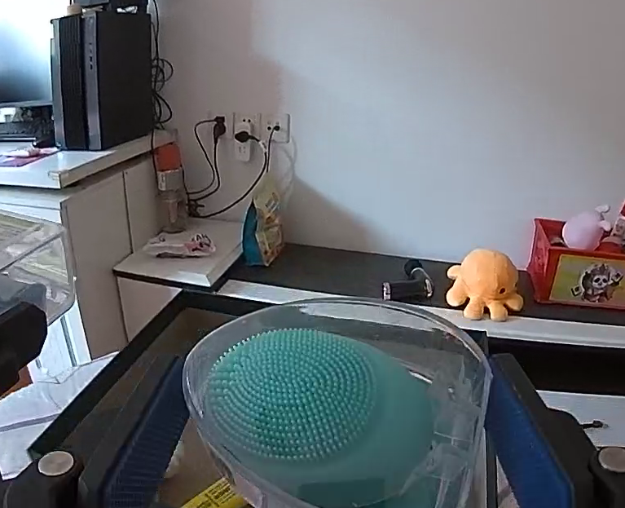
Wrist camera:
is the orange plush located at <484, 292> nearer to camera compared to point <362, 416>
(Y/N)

N

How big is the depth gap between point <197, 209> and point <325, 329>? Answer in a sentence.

That's about 1422 mm.

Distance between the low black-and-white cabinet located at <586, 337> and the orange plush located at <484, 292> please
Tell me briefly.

275 mm or so.

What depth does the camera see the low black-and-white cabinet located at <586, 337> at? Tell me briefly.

Maybe 1047 mm.

